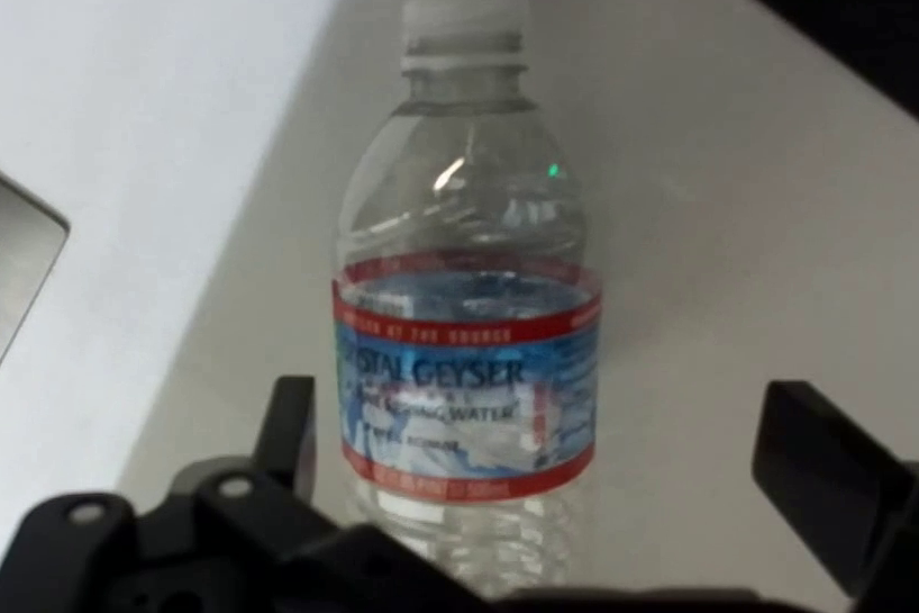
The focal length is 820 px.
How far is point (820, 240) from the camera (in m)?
0.212
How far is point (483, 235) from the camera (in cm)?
17.1
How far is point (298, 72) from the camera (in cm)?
21.8
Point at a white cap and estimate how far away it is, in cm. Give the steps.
Location: (460, 29)
Edges: (403, 34), (522, 29)
Size in pixels = sqrt((522 - 403)^2 + (34 - 29)^2) = 119 px
Physical size ≈ 2.5 cm
Depth = focal length * physical size / size in pixels = 820 * 2.5 / 119 = 17.2 cm
